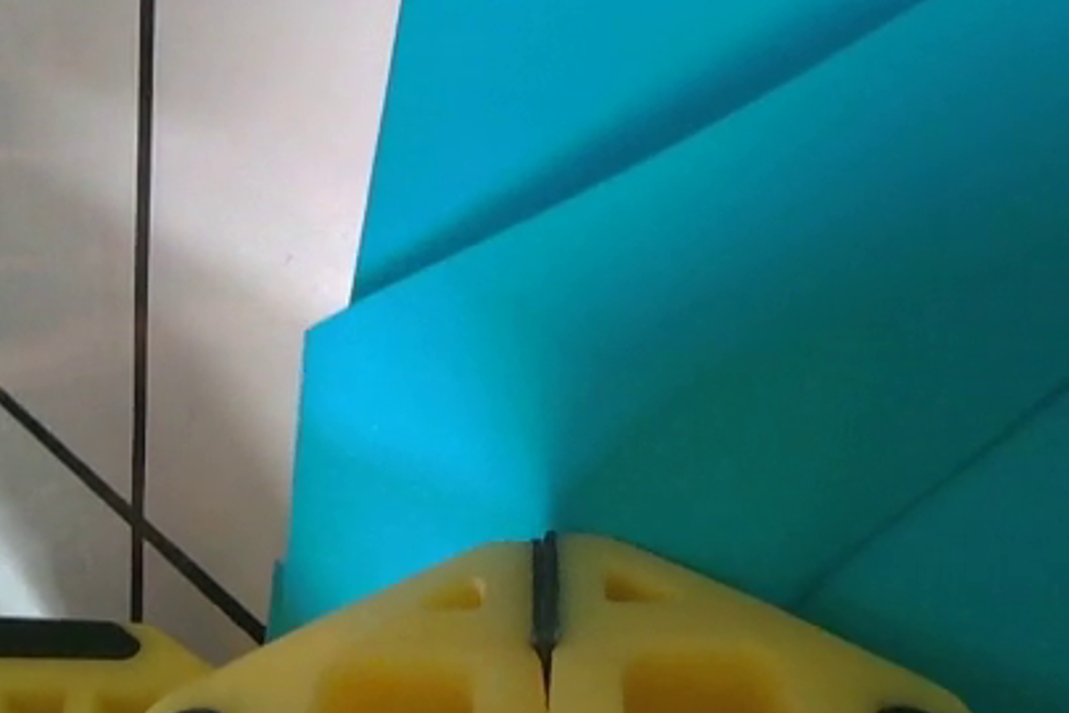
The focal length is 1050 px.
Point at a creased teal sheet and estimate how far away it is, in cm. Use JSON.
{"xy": [721, 360], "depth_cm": 8.1}
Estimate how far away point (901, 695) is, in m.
0.064
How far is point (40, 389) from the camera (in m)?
0.187
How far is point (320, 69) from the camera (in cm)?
12.0
